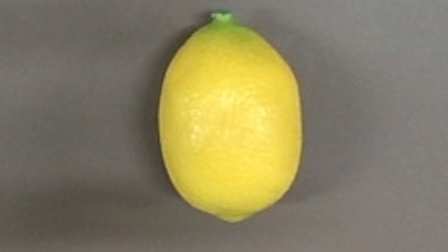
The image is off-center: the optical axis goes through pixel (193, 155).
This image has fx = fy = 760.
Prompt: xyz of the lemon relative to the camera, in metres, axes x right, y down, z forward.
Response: 0.015, -0.022, 0.309

